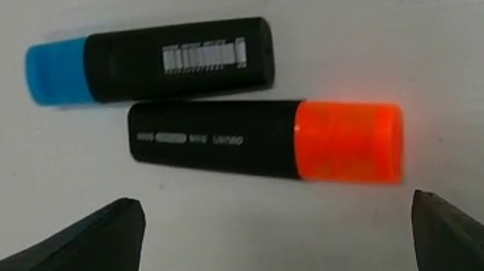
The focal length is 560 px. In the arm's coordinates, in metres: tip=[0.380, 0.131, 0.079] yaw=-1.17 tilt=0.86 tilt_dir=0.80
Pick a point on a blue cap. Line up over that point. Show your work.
Blue cap: at (56, 65)
Going straight down, the gripper lands at: (328, 182)
Gap right in the picture ≈ -0.110 m
Gap up in the picture ≈ 0.039 m
Picture right, in the arm's axes = (cos(yaw), sin(yaw)) = (cos(-1.17), sin(-1.17)) = (0.390, -0.921)
Picture up, in the arm's axes = (-sin(yaw), cos(yaw)) = (0.921, 0.390)
Move = gap right × picture right + gap up × picture up = -0.110 × (0.390, -0.921) + 0.039 × (0.921, 0.390) = (-0.007, 0.117) m
New position = tip + move = (0.380, 0.131) + (-0.007, 0.117) = (0.373, 0.248) m
Length of the move = √((-0.007)² + 0.117²) = 0.117 m
Lined up to begin with (within 0.02 m)? 0.117 ≥ 0.02, so no
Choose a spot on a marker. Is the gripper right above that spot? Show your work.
Marker: at (291, 138)
Going straight down, the gripper lands at: (328, 182)
Gap right in the picture ≈ -0.011 m
Gap up in the picture ≈ 0.015 m
Picture right, in the arm's axes = (cos(yaw), sin(yaw)) = (cos(-1.17), sin(-1.17)) = (0.390, -0.921)
Picture up, in the arm's axes = (-sin(yaw), cos(yaw)) = (0.921, 0.390)
Move = gap right × picture right + gap up × picture up = -0.011 × (0.390, -0.921) + 0.015 × (0.921, 0.390) = (0.010, 0.016) m
New position = tip + move = (0.380, 0.131) + (0.010, 0.016) = (0.390, 0.147) m
Length of the move = √(0.010² + 0.016²) = 0.019 m
Lined up (within 0.02 m)? 0.019 < 0.02, so yes
